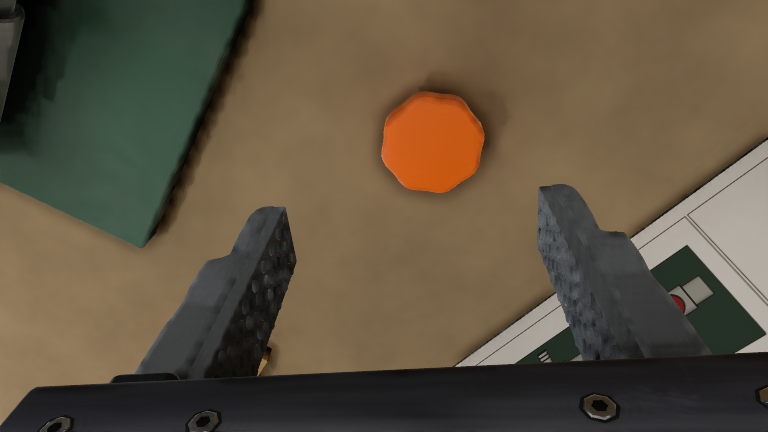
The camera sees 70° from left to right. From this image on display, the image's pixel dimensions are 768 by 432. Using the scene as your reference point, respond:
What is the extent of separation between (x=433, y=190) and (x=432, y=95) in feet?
0.15

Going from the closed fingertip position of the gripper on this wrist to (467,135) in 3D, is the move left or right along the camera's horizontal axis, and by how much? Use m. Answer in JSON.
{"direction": "right", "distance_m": 0.029}

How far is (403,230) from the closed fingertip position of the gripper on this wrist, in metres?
0.13

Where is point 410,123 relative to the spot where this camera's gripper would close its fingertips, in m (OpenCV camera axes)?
(0.003, -0.044, 0.080)

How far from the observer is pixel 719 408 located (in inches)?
2.56

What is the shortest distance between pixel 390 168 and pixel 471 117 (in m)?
0.04

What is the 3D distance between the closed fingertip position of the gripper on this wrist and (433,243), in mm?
137

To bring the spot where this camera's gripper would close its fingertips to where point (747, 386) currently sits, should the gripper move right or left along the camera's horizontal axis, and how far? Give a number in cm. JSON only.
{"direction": "right", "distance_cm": 3.6}

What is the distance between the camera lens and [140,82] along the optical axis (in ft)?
0.81

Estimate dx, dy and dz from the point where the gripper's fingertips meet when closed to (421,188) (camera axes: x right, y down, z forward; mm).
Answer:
(9, -16, 94)

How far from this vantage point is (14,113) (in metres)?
0.26

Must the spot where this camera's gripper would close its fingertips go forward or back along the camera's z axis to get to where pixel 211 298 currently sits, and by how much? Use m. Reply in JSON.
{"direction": "back", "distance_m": 0.043}

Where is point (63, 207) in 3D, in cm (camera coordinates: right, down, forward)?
(-16.4, -0.4, 28.0)

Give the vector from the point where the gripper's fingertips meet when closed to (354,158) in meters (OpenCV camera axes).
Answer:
(-0.023, -0.032, 0.114)

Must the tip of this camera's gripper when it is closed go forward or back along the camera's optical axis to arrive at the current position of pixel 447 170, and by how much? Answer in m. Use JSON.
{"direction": "forward", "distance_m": 0.089}

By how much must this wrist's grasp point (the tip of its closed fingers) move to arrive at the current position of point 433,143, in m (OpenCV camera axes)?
(0.014, -0.036, 0.083)

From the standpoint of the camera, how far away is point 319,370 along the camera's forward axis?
0.35m

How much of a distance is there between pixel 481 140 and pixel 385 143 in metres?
0.04

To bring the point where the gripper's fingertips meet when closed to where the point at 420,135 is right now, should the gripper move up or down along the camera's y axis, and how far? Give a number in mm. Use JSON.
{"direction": "up", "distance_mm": 39}

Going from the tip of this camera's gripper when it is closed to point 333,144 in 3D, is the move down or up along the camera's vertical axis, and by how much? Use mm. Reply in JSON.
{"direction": "up", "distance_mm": 39}
